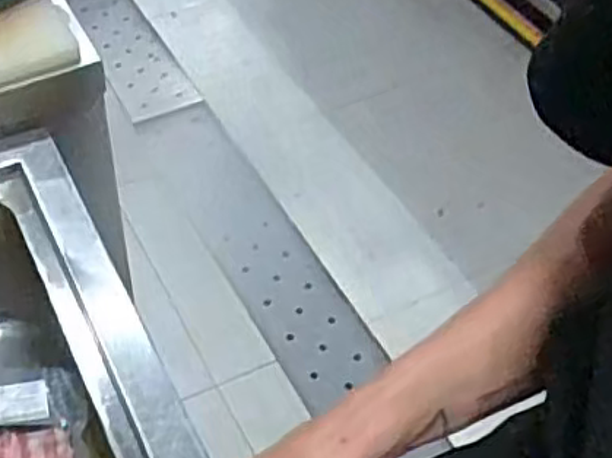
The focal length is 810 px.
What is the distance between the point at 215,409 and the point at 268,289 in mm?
296

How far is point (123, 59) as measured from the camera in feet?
7.034

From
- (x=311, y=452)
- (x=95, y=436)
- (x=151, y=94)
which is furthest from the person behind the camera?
(x=151, y=94)

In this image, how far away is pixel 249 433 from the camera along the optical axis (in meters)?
1.575

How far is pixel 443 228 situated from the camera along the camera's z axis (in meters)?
1.882

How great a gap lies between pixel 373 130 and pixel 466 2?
576 mm

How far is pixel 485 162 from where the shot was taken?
6.681 feet

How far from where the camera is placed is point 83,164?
0.963 metres

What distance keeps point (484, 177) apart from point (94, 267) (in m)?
1.331

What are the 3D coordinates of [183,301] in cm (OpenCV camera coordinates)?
(-25.8, 15.0, 167.3)

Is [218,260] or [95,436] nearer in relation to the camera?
[95,436]

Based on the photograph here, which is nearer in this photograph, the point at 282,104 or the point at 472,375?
the point at 472,375

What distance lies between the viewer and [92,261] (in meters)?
0.850

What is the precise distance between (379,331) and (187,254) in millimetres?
436

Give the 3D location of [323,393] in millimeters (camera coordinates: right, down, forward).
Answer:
(27, 314, 1580)

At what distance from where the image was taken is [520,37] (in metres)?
2.344

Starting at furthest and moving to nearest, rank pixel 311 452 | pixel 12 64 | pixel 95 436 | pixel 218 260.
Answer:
pixel 218 260 → pixel 12 64 → pixel 95 436 → pixel 311 452

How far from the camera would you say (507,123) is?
2.066 meters

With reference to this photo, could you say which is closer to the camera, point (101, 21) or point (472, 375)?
point (472, 375)

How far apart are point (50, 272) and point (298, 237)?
3.358ft

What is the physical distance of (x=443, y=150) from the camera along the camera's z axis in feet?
6.775

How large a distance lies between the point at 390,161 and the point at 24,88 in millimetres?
1227

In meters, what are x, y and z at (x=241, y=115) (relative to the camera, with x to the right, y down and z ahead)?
(-0.171, -0.291, 2.100)
